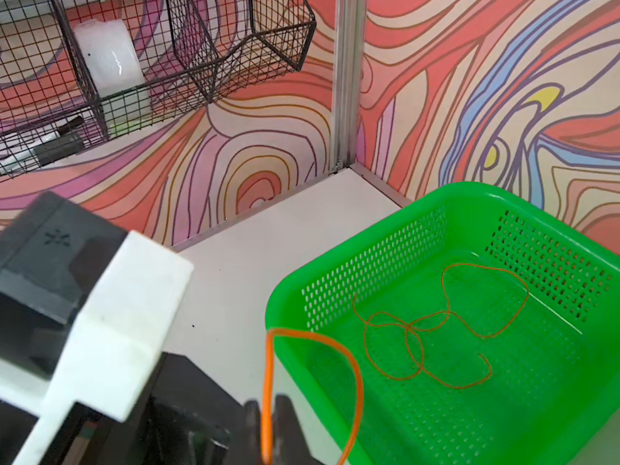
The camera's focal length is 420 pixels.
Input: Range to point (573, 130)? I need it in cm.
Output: 50.2 centimetres.
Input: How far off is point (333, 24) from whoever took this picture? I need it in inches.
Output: 26.2 inches.
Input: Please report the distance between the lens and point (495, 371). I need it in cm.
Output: 52.7 centimetres.
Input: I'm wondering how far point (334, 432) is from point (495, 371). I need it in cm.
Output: 23.7 centimetres.
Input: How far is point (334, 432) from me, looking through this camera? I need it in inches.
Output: 15.0 inches.
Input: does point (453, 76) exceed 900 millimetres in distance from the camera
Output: Nope.
